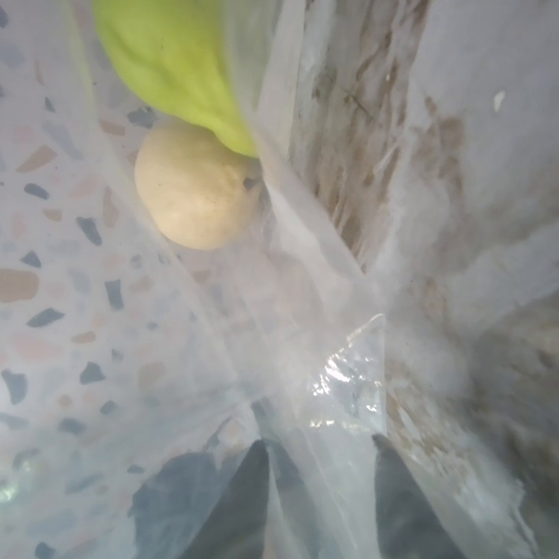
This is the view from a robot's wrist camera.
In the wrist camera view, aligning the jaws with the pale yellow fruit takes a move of 7 centimeters left and 5 centimeters up.
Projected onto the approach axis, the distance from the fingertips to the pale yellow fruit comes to 12 centimeters.
